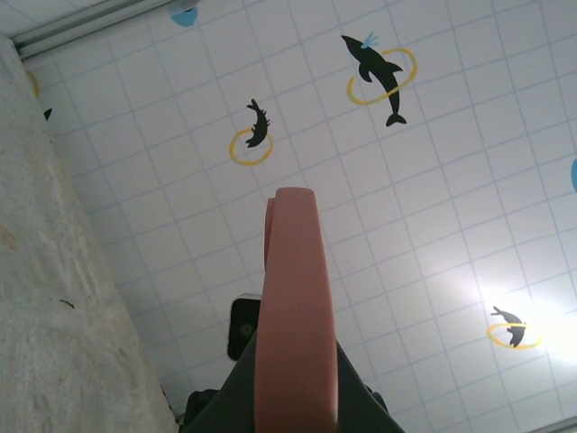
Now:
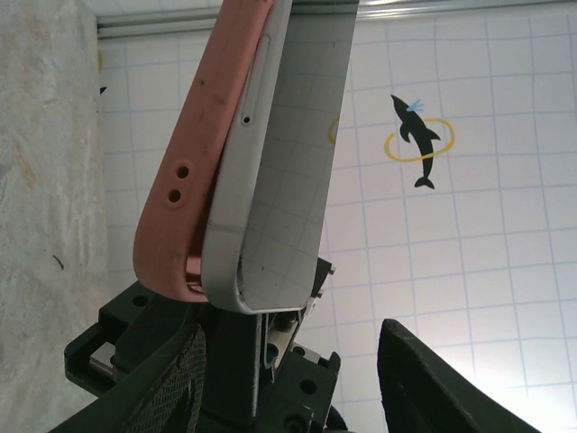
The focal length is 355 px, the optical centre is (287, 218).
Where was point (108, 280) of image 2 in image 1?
[120, 298]
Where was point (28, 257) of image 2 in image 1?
[37, 312]
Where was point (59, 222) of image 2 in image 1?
[54, 267]
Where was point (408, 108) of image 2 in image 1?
[363, 45]
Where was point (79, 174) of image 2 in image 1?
[57, 213]
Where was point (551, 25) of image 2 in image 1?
out of view
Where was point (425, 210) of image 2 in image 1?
[402, 147]
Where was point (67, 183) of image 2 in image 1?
[47, 227]
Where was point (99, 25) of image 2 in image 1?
[18, 46]
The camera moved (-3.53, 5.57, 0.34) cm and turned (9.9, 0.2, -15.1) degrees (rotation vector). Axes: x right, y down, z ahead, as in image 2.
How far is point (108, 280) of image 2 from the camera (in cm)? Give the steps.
In image 1: (120, 298)
Lens distortion: small
With the camera's turn undone = (120, 298) rotated by (-9.9, -0.2, 15.1) degrees = (87, 315)
Shift in y = 315 − 280 = 35 px
Pixels from centre = 315 − 218 = 97 px
Depth = (focal length × move down − pixels from centre × move ahead) ÷ shift = (355 × 5.57 − 97 × 0.34) ÷ 35 = (1977.35 − 32.98) ÷ 35 = 1944.37 ÷ 35 = 55.6 cm
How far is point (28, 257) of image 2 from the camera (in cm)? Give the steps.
In image 1: (37, 312)
Lens distortion: small
With the camera's turn undone = (37, 312) rotated by (-9.9, -0.2, 15.1) degrees = (-1, 307)
Shift in y = 307 − 257 = 50 px
Pixels from centre = 307 − 218 = 89 px
Depth = (focal length × move down − pixels from centre × move ahead) ÷ shift = (355 × 5.57 − 89 × 0.34) ÷ 50 = (1977.35 − 30.26) ÷ 50 = 1947.09 ÷ 50 = 38.9 cm
